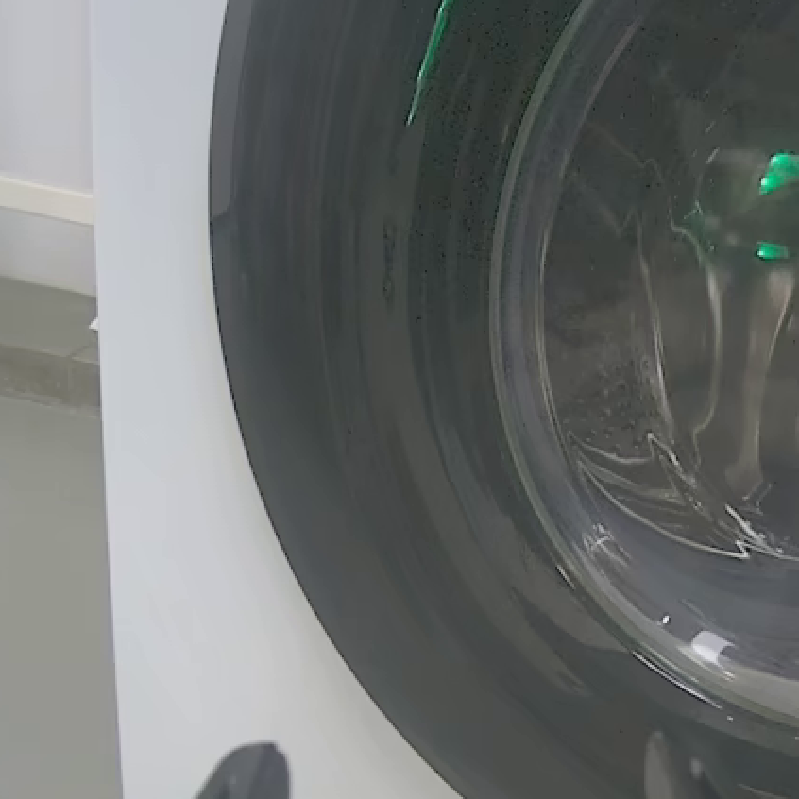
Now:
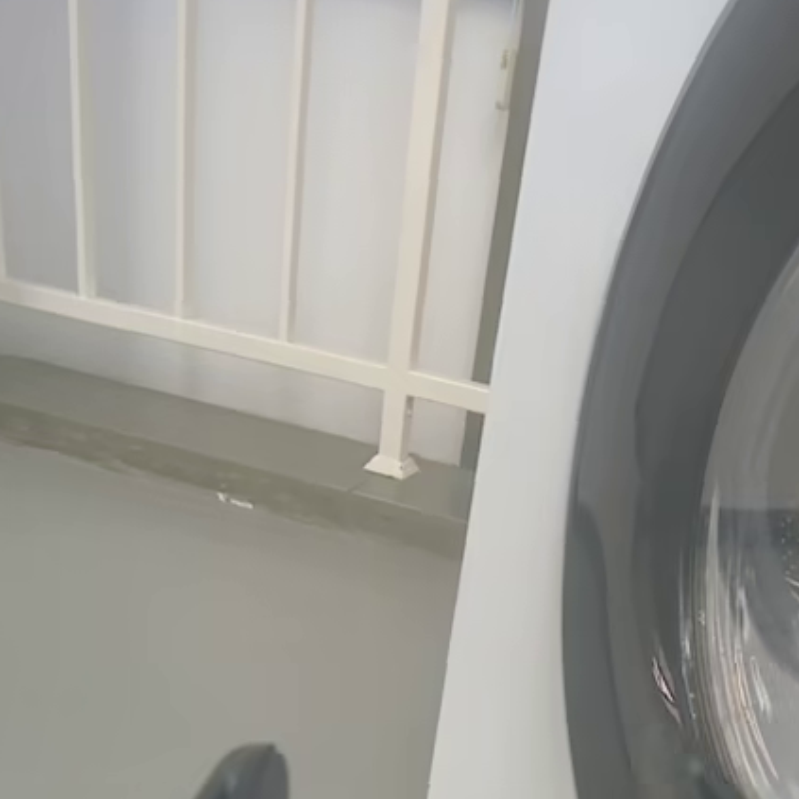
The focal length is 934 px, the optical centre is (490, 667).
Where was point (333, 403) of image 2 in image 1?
[47, 247]
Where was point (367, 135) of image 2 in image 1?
out of view
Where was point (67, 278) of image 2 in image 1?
out of view
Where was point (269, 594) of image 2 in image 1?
out of view
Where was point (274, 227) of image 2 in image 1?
out of view
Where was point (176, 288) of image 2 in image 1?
out of view
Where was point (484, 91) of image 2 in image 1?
out of view
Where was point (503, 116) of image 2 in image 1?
out of view
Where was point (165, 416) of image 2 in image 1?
out of view
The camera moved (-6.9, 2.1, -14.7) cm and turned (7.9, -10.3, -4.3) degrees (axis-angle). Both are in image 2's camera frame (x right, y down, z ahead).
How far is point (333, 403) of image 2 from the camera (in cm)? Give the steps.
Match in image 1: (47, 247)
Lens distortion: too large to triangulate
Depth ≈ 165.5 cm
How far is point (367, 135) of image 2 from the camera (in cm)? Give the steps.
Match in image 1: out of view, so can't triangulate
Depth ≈ 137.9 cm
